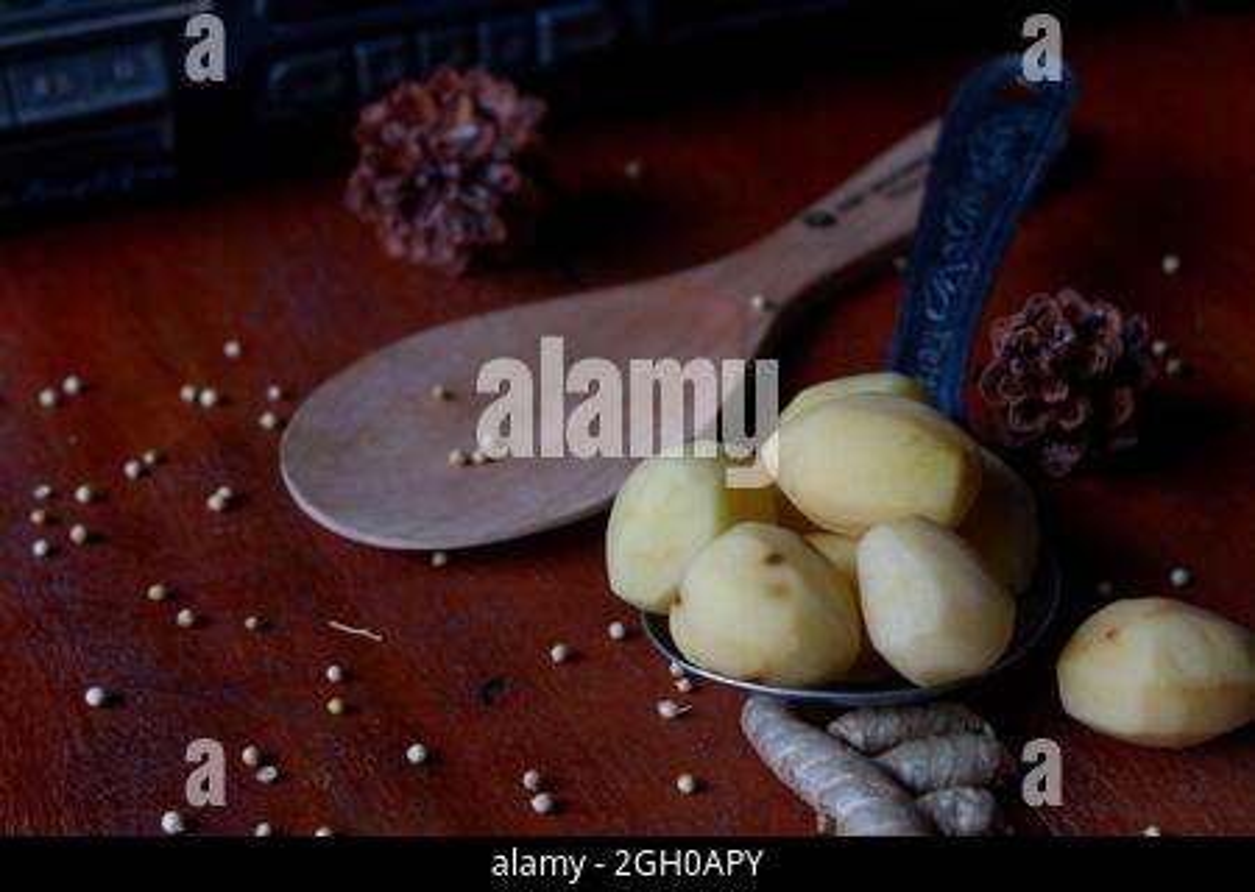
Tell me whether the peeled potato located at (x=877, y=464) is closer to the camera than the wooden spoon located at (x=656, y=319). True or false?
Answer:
True.
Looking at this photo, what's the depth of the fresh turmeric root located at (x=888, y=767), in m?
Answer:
The camera is 0.584 m from the fresh turmeric root located at (x=888, y=767).
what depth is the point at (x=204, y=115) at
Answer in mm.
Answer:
792 mm, roughly.
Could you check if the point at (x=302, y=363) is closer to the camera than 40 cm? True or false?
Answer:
False.
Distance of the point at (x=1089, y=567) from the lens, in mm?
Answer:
It's about 642 mm away.
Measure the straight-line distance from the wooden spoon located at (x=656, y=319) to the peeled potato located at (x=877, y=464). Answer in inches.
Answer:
Looks like 5.7 in.
